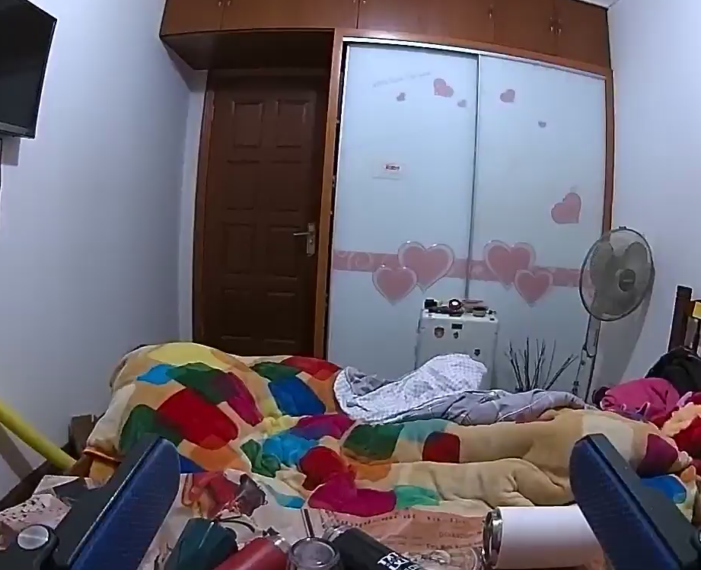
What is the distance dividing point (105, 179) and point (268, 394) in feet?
4.779

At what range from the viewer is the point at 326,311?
2451 millimetres

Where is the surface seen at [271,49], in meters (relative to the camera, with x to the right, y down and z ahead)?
(-0.490, -1.427, 2.551)

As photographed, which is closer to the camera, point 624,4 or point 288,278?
point 624,4

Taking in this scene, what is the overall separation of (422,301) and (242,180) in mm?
1460

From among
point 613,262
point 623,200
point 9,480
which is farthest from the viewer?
point 623,200

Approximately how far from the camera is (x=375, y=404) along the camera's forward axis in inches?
48.68

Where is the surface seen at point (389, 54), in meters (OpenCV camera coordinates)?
(0.196, -1.244, 2.300)

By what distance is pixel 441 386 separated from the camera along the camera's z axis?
1.216m

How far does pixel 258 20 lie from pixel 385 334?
1.857 m

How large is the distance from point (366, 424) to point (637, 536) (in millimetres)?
1095

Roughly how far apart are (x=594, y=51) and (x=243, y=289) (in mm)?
2680

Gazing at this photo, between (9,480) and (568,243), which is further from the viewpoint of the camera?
(568,243)

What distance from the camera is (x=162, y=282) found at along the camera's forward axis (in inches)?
109.65

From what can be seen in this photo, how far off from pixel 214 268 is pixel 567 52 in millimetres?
2595

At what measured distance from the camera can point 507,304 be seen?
239.7 centimetres

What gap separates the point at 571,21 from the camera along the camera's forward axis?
86.44 inches

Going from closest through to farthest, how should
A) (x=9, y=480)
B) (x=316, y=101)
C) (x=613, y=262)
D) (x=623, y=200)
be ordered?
(x=9, y=480)
(x=613, y=262)
(x=623, y=200)
(x=316, y=101)

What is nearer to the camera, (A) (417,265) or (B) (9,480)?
(B) (9,480)

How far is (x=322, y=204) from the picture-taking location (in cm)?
235.2

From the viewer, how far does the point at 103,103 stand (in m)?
1.820

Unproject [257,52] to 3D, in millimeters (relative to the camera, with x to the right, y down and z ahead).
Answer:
(-582, -1429, 2593)

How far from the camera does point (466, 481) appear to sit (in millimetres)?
849
